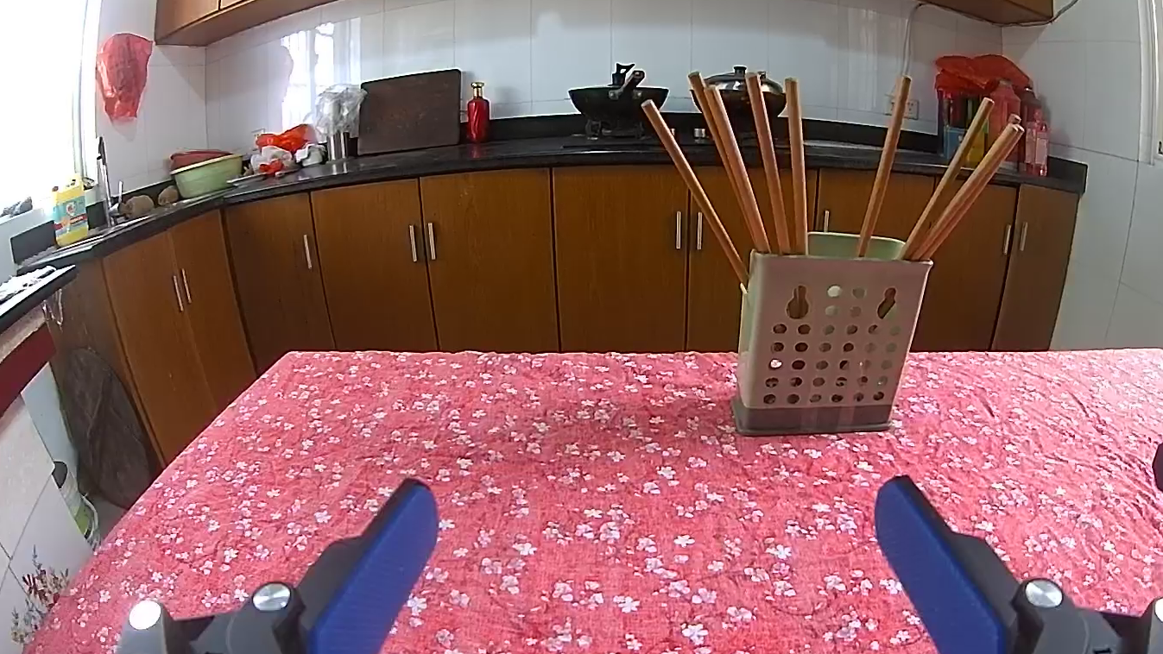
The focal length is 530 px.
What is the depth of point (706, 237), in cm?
147.4
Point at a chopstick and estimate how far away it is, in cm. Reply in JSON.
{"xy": [735, 263], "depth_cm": 35.0}
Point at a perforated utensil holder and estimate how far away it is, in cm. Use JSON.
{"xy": [831, 317], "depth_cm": 35.5}
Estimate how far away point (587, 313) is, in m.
1.534
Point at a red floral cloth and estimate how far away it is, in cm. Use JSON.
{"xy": [658, 649], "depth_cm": 22.2}
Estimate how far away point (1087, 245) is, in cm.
151.6
